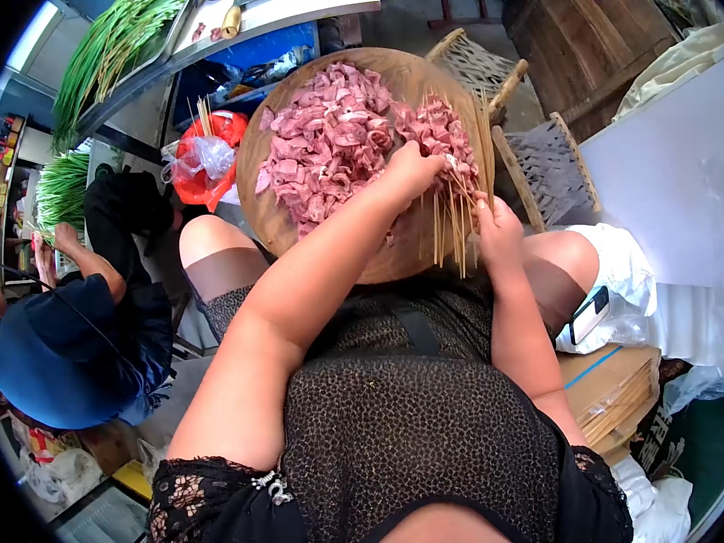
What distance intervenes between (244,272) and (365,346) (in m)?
0.217

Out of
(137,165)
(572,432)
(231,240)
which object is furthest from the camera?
(137,165)

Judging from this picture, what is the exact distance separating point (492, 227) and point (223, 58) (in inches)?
41.88

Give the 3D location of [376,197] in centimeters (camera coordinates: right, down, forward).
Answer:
(1.5, -8.1, 29.5)

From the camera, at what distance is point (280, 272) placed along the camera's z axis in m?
0.264

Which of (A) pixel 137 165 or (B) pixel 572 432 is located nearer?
(B) pixel 572 432

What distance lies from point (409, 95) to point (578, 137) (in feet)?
2.136

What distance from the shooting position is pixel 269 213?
47.6 centimetres

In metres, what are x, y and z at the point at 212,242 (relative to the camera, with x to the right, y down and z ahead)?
(-0.228, -0.041, 0.377)

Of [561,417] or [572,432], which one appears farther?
[561,417]

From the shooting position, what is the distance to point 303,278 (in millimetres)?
260

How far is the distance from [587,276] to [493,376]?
0.240 meters

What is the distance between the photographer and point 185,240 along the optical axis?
38.0 centimetres

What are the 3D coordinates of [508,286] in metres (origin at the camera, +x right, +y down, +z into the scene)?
(0.190, 0.020, 0.326)

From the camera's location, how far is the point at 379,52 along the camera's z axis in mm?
430

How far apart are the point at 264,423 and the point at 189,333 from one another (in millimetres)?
947

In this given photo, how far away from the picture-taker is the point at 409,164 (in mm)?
314

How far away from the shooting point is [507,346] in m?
0.324

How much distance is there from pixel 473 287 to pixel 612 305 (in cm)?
49.6

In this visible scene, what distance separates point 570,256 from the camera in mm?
325

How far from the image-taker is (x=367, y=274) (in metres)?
0.447

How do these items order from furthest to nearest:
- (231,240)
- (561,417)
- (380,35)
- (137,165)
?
(137,165), (380,35), (231,240), (561,417)

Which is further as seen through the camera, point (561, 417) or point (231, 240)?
point (231, 240)
